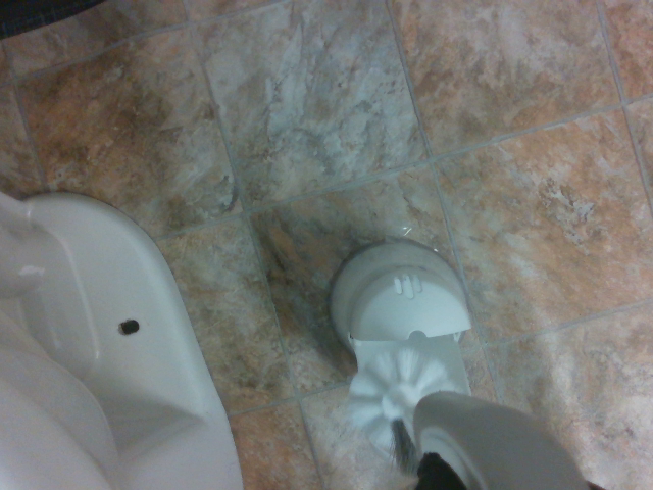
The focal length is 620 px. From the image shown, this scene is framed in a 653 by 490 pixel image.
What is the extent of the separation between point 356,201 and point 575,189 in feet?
0.750

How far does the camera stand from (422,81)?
2.143 feet

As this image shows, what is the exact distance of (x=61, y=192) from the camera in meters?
0.667

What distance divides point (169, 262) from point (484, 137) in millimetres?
359

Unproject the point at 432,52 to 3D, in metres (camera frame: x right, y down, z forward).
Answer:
(0.109, -0.194, 0.650)

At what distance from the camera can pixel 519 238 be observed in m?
0.651

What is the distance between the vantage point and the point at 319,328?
2.166 feet

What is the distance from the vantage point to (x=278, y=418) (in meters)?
0.664

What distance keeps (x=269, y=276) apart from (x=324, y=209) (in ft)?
0.303

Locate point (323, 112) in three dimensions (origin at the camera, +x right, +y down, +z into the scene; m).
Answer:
(-0.004, -0.132, 0.657)

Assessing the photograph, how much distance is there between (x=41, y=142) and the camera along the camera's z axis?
660 mm

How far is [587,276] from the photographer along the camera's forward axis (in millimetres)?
651

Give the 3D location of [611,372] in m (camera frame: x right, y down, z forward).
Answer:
(0.296, 0.140, 0.651)

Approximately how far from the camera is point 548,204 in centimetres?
65.1

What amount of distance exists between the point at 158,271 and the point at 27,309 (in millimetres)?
132

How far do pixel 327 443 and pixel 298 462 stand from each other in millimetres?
37

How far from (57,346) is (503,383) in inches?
18.07

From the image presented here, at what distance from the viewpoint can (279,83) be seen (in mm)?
654
